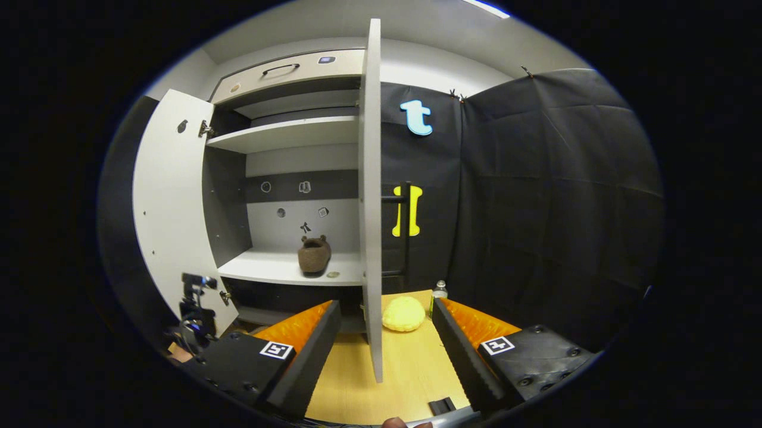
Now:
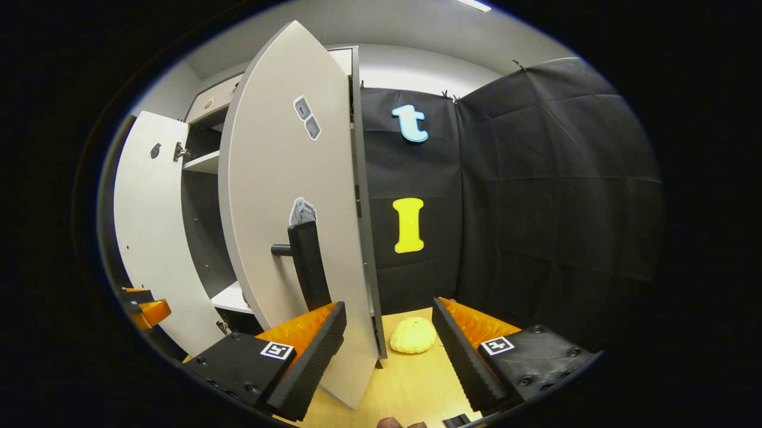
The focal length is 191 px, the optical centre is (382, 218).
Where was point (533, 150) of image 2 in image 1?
[528, 151]
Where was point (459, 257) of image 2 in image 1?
[452, 246]
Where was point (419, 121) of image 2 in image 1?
[425, 116]
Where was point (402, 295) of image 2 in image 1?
[396, 275]
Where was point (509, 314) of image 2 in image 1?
[498, 305]
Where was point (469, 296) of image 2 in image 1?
[461, 283]
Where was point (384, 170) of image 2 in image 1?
[388, 159]
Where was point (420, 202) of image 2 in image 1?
[419, 190]
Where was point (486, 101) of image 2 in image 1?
[491, 103]
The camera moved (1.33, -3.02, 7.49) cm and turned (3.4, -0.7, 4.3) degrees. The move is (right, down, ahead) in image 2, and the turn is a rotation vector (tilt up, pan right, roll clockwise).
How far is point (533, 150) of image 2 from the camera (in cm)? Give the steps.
Same point in image 1: (528, 151)
Lens distortion: too large to triangulate
Depth ~ 57.9 cm
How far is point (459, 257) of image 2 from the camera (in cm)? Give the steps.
Same point in image 1: (452, 246)
Lens distortion: too large to triangulate
Depth ~ 115.6 cm
